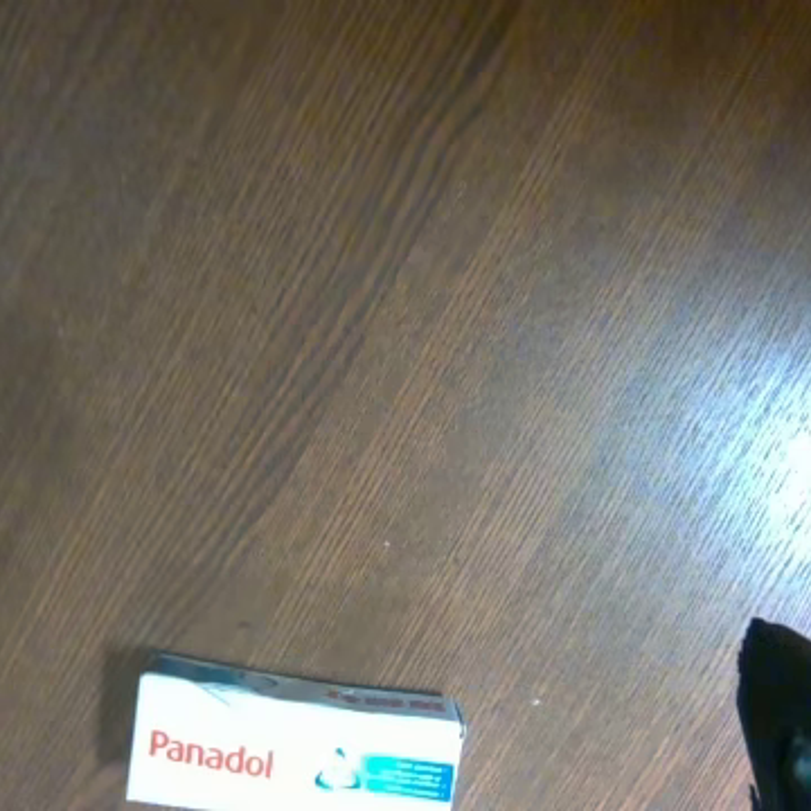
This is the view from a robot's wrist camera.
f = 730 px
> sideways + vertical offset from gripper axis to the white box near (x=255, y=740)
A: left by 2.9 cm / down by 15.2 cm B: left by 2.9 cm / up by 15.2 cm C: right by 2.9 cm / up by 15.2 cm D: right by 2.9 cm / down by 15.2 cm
A
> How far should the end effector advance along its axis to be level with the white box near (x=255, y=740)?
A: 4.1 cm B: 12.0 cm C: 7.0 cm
B
